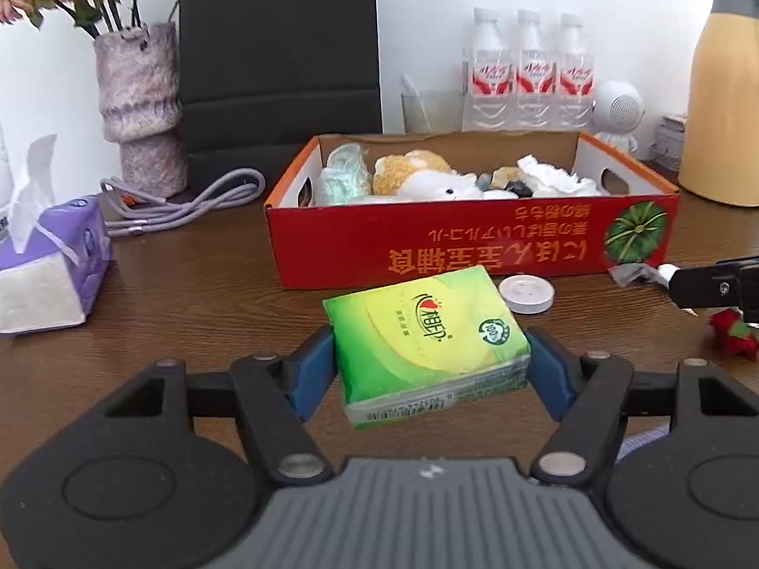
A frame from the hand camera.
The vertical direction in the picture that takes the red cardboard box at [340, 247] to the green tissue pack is down.
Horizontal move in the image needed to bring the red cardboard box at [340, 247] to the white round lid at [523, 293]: right.
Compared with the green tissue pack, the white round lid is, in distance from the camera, farther.
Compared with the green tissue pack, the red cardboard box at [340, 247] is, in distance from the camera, farther.
